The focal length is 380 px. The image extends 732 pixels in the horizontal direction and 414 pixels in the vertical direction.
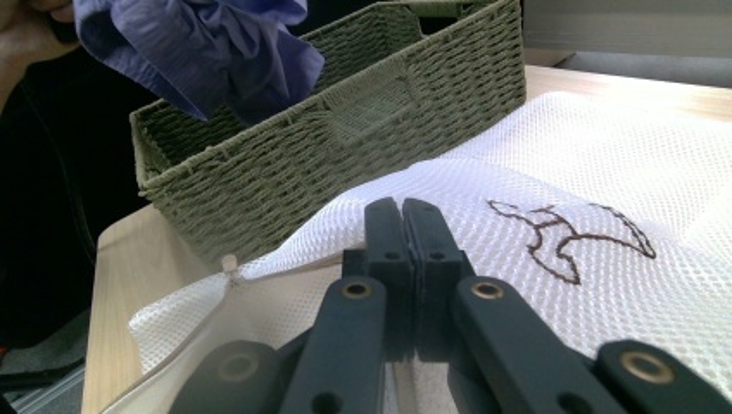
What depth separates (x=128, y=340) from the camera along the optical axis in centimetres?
31.6

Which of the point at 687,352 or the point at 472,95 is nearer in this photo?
the point at 687,352

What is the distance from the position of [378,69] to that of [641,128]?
22.7 cm

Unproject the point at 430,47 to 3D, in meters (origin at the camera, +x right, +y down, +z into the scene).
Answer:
(0.058, -0.140, 0.330)

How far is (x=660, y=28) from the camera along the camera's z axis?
115.1 cm

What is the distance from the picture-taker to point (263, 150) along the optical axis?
291mm

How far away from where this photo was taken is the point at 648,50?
1.21 meters

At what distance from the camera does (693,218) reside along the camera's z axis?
0.781ft

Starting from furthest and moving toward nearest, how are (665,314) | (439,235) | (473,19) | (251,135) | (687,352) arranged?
(473,19), (251,135), (665,314), (687,352), (439,235)

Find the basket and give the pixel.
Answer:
(363, 112)

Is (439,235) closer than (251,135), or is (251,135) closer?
(439,235)

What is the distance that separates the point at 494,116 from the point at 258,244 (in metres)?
0.27

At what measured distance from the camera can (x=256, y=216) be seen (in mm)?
308

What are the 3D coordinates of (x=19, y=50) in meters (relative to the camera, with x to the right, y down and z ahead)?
(-0.305, -0.138, 0.330)

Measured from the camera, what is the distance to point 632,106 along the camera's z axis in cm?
35.7

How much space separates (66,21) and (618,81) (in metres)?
0.55

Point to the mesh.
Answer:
[606, 156]

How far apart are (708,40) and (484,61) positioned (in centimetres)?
118.5

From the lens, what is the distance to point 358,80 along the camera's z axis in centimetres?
30.8
